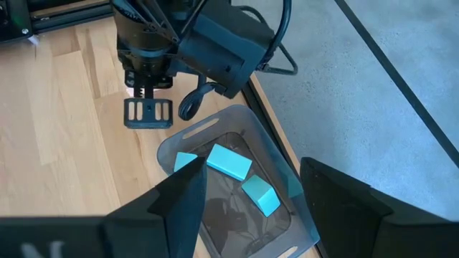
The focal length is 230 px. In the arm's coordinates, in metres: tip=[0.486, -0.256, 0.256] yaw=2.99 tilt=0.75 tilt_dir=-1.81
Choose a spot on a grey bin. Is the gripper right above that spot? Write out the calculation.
Grey bin: pixel (237, 193)
Spot straight below the gripper: (222, 207)
Error right in the picture ~ 0.022 m
Error up in the picture ~ 0.020 m
Picture right, in the arm's axes = (cos(yaw), sin(yaw)) = (cos(2.99), sin(2.99)) = (-0.989, 0.151)
Picture up, in the arm's axes = (-sin(yaw), cos(yaw)) = (-0.151, -0.989)
Move = error right * picture right + error up * picture up = 0.022 * (-0.989, 0.151) + 0.020 * (-0.151, -0.989) = (-0.025, -0.016) m
New position = tip + move = (0.486, -0.256) + (-0.025, -0.016) = (0.461, -0.272) m
Distance to move = sqrt((-0.025)**2 + (-0.016)**2) = 0.030 m
Lined up (within 0.02 m)? 0.030 >= 0.02, so no
